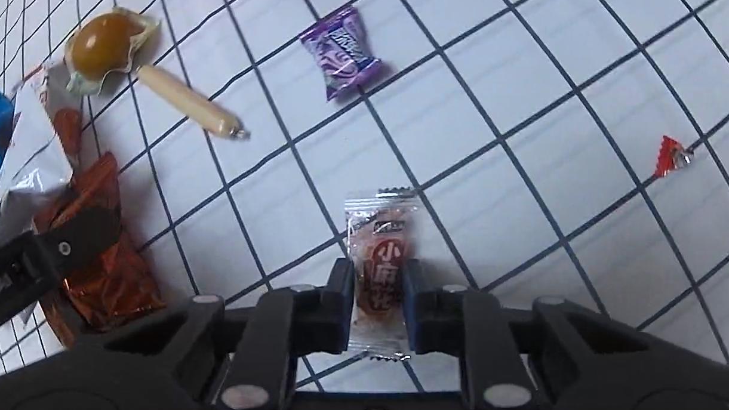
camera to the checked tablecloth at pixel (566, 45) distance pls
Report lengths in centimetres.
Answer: 17.1 centimetres or so.
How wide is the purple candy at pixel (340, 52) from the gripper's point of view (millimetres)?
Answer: That'd be about 25 millimetres.
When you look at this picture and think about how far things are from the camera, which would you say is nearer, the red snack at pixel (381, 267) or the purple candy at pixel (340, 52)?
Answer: The red snack, it seems.
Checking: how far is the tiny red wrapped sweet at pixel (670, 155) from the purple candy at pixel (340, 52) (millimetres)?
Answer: Around 144 millimetres.
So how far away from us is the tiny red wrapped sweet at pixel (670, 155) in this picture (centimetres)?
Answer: Approximately 15.0 centimetres.
